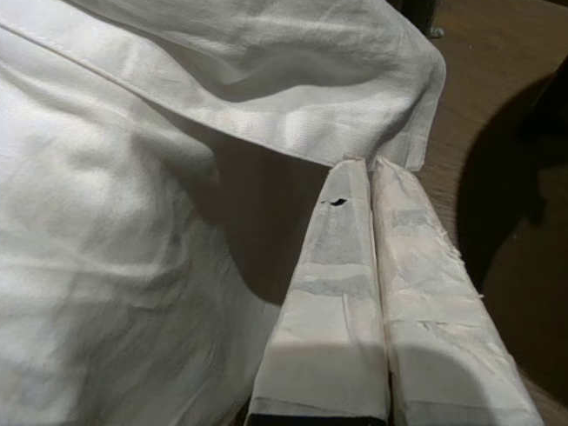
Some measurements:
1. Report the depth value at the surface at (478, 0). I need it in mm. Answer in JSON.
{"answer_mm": 820}
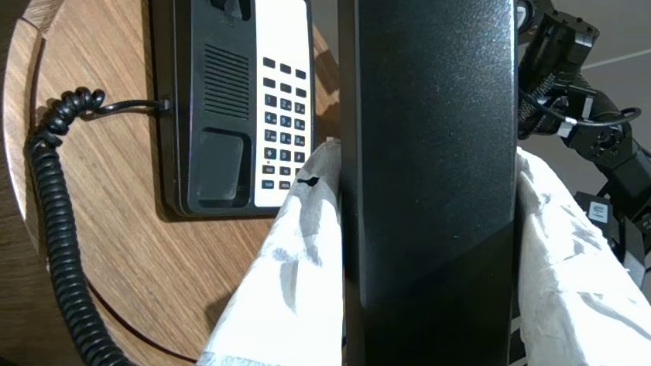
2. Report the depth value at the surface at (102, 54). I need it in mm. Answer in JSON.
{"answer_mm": 375}
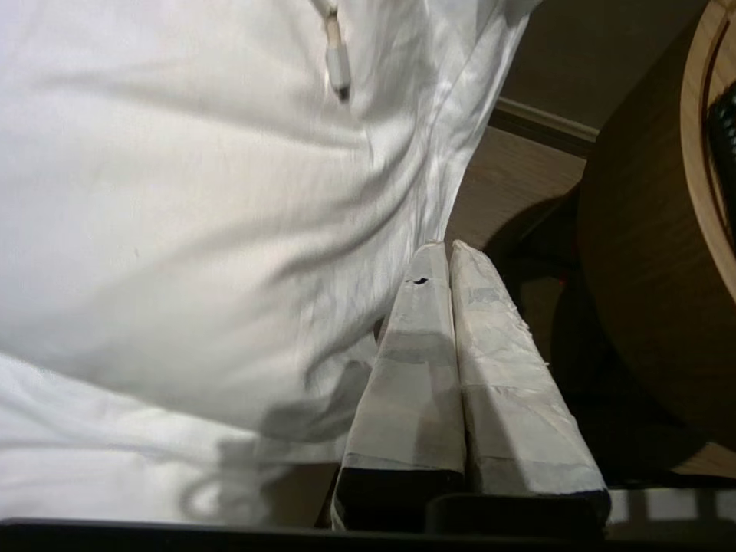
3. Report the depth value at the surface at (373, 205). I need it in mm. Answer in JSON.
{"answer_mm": 276}
